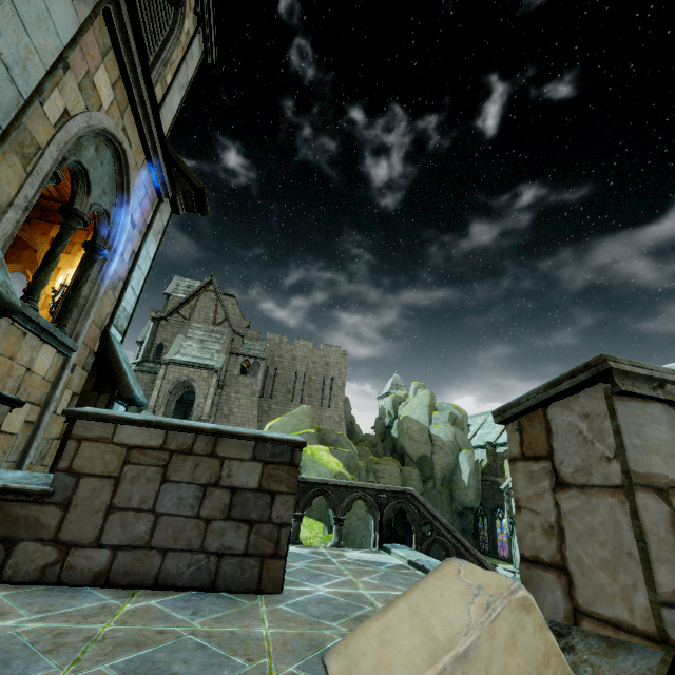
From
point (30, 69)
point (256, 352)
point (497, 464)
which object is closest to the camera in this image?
point (30, 69)

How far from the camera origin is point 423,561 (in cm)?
573

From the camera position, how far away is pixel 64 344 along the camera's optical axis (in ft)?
15.5

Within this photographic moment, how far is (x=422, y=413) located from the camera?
39594 mm

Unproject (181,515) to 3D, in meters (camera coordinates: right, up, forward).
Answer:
(-1.70, -1.94, 3.68)

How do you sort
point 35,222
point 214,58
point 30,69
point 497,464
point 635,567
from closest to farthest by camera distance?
point 635,567
point 30,69
point 35,222
point 214,58
point 497,464

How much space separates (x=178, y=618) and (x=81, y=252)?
718cm

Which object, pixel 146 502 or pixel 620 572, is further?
pixel 146 502

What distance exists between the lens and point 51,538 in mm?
3334

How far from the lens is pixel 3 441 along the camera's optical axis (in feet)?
13.2

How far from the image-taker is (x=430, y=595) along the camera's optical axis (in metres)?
1.30

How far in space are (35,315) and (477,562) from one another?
29.8ft

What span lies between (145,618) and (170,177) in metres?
7.60

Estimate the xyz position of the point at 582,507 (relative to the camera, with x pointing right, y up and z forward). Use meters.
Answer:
(0.95, -0.66, 1.31)

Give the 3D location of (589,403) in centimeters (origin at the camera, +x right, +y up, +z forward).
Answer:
(102, -27, 137)

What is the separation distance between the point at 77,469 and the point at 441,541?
7011 mm

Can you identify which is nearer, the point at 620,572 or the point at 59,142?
the point at 620,572

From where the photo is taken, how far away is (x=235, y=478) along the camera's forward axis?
3953 millimetres

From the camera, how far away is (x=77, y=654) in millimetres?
2158

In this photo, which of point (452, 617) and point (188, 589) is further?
point (188, 589)

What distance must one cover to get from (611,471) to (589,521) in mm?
214

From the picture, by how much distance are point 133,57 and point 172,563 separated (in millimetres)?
6605

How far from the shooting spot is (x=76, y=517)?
3.45 m
